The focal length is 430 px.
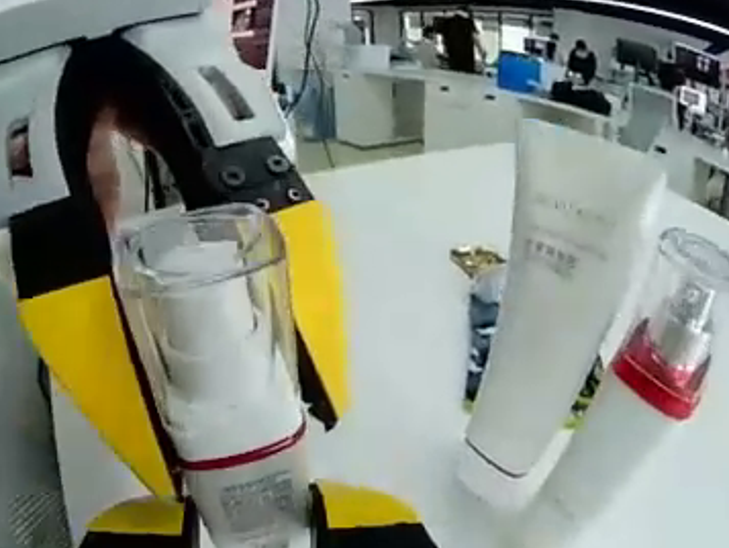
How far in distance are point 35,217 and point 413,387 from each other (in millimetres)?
259

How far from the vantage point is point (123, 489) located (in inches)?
7.65

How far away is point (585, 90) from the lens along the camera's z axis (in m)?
2.233

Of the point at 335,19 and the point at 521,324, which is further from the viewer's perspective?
the point at 335,19

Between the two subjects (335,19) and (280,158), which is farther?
(335,19)

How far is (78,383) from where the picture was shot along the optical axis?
69 millimetres

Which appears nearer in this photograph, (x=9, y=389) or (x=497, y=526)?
(x=497, y=526)

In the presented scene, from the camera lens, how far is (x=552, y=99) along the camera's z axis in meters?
2.431

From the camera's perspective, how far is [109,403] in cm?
7.1

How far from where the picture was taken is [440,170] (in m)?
0.771

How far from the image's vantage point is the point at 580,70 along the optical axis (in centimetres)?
426.9

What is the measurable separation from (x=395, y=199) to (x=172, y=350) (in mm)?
575

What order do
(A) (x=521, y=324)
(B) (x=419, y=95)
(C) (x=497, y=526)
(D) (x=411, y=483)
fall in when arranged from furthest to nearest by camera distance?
(B) (x=419, y=95) > (D) (x=411, y=483) > (C) (x=497, y=526) > (A) (x=521, y=324)

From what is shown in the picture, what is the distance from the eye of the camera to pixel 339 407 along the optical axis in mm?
93

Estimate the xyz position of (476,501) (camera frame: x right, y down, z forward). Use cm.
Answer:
(6.9, 12.3, 21.2)

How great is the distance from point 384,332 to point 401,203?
0.304 m

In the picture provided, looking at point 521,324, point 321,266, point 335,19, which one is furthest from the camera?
point 335,19

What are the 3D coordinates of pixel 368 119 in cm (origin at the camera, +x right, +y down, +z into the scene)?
(8.8, -141.4, 382.4)

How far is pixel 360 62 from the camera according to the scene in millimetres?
3611

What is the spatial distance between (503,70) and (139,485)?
302.4 cm

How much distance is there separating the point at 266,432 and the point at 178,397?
1.8 cm

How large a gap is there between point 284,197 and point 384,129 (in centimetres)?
404.4

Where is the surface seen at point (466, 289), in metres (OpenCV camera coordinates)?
(0.099, 0.014, 0.410)
